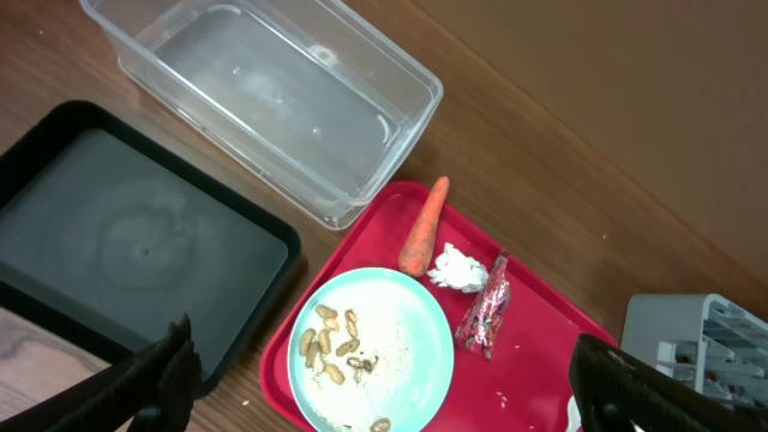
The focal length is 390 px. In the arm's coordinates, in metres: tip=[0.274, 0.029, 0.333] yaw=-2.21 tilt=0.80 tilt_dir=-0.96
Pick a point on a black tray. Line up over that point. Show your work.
Black tray: at (137, 245)
Where the gripper would land: (283, 337)
Gap right in the image: about -0.150 m
Gap up in the image: about 0.086 m
Image right, in the arm's axes = (cos(yaw), sin(yaw)) = (cos(-2.21), sin(-2.21)) = (-0.597, -0.803)
Image up, in the arm's axes = (-sin(yaw), cos(yaw)) = (0.803, -0.597)
Move = gap right * image right + gap up * image up = -0.150 * (-0.597, -0.803) + 0.086 * (0.803, -0.597) = (0.159, 0.069) m
New position = tip + move = (0.274, 0.029) + (0.159, 0.069) = (0.433, 0.098) m
Distance to move = sqrt(0.159^2 + 0.069^2) = 0.173 m
Lined up before the move (within 0.02 m)? 0.173 >= 0.02, so no
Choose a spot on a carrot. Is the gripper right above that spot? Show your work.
Carrot: at (414, 259)
Where the gripper would land: (283, 337)
Gap right in the image: about 0.139 m
Gap up in the image: about 0.087 m
Image right, in the arm's axes = (cos(yaw), sin(yaw)) = (cos(-2.21), sin(-2.21)) = (-0.597, -0.803)
Image up, in the arm's axes = (-sin(yaw), cos(yaw)) = (0.803, -0.597)
Move = gap right * image right + gap up * image up = 0.139 * (-0.597, -0.803) + 0.087 * (0.803, -0.597) = (-0.013, -0.164) m
New position = tip + move = (0.274, 0.029) + (-0.013, -0.164) = (0.261, -0.135) m
Distance to move = sqrt((-0.013)^2 + (-0.164)^2) = 0.165 m
Lined up (within 0.02 m)? 0.165 >= 0.02, so no
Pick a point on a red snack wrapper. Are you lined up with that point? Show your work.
Red snack wrapper: at (484, 317)
Where the gripper would land: (283, 337)
Gap right in the image: about 0.241 m
Gap up in the image: about 0.026 m
Image right, in the arm's axes = (cos(yaw), sin(yaw)) = (cos(-2.21), sin(-2.21)) = (-0.597, -0.803)
Image up, in the arm's axes = (-sin(yaw), cos(yaw)) = (0.803, -0.597)
Move = gap right * image right + gap up * image up = 0.241 * (-0.597, -0.803) + 0.026 * (0.803, -0.597) = (-0.123, -0.209) m
New position = tip + move = (0.274, 0.029) + (-0.123, -0.209) = (0.151, -0.180) m
Distance to move = sqrt((-0.123)^2 + (-0.209)^2) = 0.243 m
Lined up (within 0.02 m)? 0.243 >= 0.02, so no
